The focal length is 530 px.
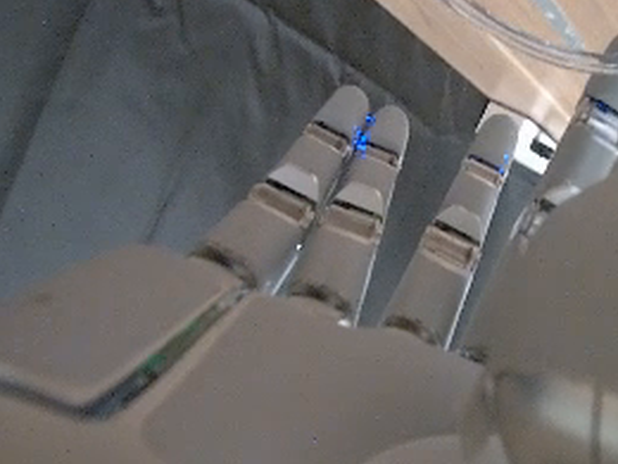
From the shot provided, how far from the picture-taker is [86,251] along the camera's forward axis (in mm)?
499

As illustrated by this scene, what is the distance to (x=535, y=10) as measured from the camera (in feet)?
0.928

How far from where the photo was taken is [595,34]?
26.8 cm

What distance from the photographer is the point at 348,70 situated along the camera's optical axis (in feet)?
1.782

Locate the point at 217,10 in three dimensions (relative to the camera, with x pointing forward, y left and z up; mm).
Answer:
(458, 69, 167)

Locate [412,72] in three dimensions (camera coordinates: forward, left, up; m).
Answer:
(0.587, -0.119, 0.168)

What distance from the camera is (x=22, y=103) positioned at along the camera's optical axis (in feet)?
1.402

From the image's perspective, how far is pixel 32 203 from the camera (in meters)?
0.461

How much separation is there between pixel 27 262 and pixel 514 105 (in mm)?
516

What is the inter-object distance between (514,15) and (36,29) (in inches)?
12.61

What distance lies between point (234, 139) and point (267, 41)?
0.286ft

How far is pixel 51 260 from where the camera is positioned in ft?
1.603

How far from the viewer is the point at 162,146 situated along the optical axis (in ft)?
1.596

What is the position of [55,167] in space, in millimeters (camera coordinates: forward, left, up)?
(457, 181, 46)

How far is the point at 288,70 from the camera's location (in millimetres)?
510
